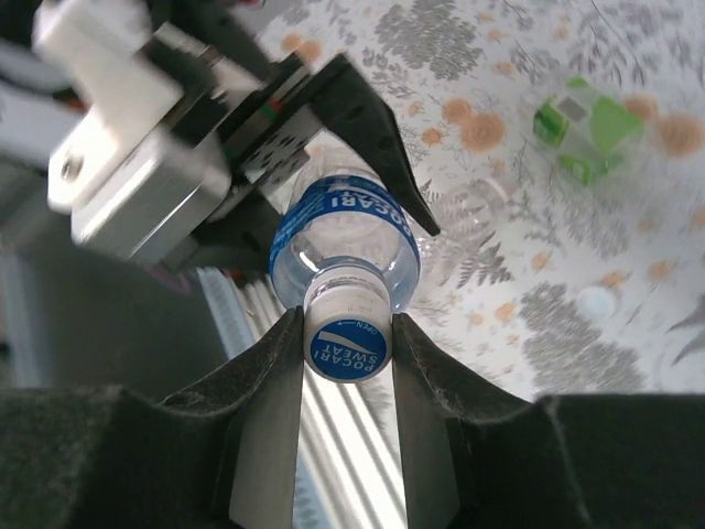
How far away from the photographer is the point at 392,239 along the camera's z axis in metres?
0.17

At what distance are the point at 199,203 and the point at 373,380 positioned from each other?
0.36 meters

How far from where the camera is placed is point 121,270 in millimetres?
645

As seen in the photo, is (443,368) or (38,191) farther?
(38,191)

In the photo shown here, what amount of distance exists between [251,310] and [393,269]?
0.39 meters

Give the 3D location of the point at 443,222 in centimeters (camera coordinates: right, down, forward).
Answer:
(9.4, -4.3, 45.9)

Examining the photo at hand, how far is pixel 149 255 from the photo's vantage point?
0.13 m

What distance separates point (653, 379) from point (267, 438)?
382mm

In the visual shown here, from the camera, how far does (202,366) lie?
0.54 meters

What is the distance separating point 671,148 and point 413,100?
264 mm

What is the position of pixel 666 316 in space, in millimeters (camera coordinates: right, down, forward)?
(262, 45, 360)

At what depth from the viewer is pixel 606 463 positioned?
0.03 m

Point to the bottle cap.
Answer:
(349, 336)

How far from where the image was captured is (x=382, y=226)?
0.17 metres

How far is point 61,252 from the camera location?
716mm

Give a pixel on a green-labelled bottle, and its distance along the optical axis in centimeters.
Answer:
[584, 123], 36.7 centimeters

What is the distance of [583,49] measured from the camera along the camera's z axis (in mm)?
442

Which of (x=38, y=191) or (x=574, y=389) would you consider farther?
(x=38, y=191)

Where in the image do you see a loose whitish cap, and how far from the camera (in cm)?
[596,300], 38.3 cm

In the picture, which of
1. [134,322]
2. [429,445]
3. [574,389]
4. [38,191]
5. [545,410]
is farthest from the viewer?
[38,191]
